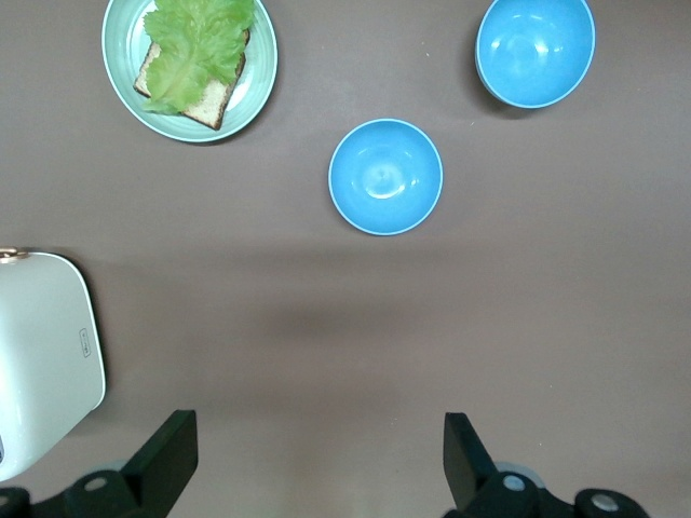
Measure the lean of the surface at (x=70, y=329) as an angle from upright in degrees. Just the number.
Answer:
2
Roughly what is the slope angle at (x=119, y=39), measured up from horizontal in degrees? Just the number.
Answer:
30
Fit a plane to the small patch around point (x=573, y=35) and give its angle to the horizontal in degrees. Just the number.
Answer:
59
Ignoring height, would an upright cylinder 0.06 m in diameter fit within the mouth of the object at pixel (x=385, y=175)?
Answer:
yep
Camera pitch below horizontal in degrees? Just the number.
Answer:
78
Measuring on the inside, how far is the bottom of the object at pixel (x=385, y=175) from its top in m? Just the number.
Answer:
0.04
